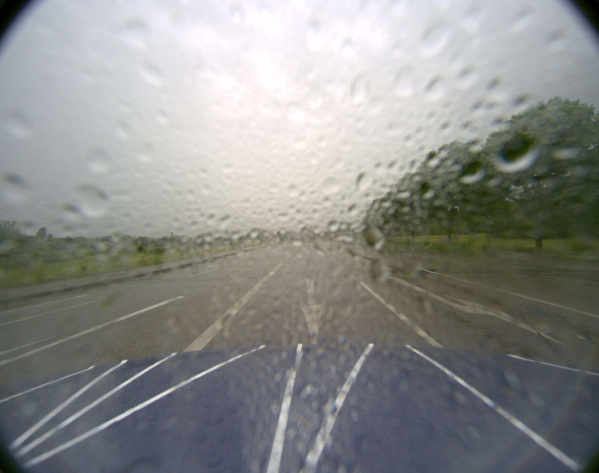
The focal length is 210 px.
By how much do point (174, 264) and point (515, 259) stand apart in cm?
2246

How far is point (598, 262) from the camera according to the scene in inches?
403

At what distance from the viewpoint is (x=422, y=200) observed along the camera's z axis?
2414 cm

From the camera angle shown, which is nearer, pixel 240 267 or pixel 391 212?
pixel 240 267

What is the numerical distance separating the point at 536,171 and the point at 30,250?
183 ft

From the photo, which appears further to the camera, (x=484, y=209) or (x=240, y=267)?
(x=484, y=209)

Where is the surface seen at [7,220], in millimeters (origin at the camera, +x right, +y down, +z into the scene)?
(-39208, -2424, 28144)

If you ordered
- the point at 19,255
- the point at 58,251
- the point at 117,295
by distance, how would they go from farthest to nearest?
the point at 58,251, the point at 19,255, the point at 117,295

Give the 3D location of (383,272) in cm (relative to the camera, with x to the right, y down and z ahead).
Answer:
(367, 150, 935)

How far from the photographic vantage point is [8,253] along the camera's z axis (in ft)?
89.6

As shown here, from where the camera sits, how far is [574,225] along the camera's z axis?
37261 mm

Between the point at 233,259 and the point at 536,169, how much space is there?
22.8m

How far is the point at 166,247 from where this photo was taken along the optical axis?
61072 mm

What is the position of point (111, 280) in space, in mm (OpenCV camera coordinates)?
(-8796, 1930, 9768)

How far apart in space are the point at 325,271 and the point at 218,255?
604 inches

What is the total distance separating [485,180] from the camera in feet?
53.6

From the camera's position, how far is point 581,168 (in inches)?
522

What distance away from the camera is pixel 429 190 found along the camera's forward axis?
2335cm

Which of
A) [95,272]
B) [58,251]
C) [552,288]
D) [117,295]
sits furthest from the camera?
[58,251]

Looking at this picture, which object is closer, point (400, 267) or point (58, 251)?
point (400, 267)

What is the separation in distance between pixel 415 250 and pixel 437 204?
592cm

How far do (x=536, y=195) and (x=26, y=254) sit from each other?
185ft

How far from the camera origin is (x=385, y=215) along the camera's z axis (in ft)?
140
